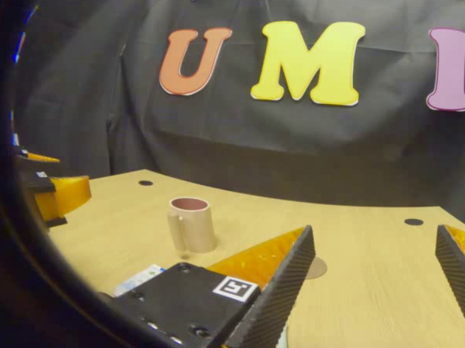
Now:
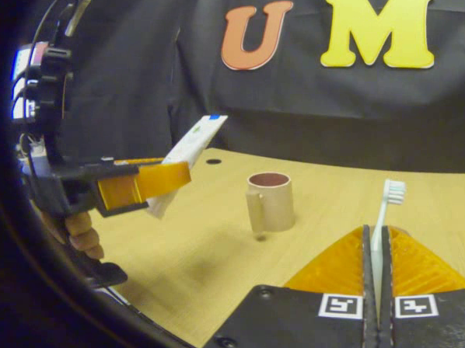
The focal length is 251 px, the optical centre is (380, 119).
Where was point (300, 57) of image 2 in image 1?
[232, 87]
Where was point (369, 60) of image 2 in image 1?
[296, 95]
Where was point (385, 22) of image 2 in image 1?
[314, 58]
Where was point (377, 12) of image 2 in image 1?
[308, 47]
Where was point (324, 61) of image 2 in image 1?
[254, 93]
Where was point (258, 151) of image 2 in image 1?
[188, 177]
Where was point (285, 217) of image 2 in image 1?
[207, 240]
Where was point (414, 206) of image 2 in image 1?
[335, 237]
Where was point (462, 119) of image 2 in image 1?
[383, 154]
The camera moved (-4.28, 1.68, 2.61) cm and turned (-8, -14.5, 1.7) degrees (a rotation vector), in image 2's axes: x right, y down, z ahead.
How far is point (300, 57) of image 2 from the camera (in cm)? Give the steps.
Same point in image 1: (232, 87)
Lens distortion: too large to triangulate
Estimated depth ~ 80.7 cm
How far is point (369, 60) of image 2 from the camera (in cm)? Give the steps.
Same point in image 1: (296, 95)
Lens distortion: too large to triangulate
Estimated depth ~ 77.5 cm
